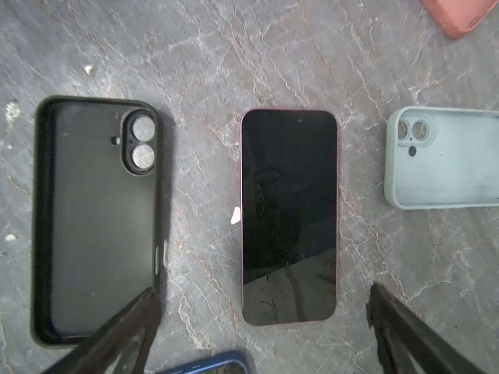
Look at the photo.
Operator: To move the black phone case at x=96, y=204 away from the middle of the image, do I slide it right or left?
Robot: left
Operator: To grab the light blue case at x=466, y=157, should the gripper move toward the left or right side of the image?
Robot: right
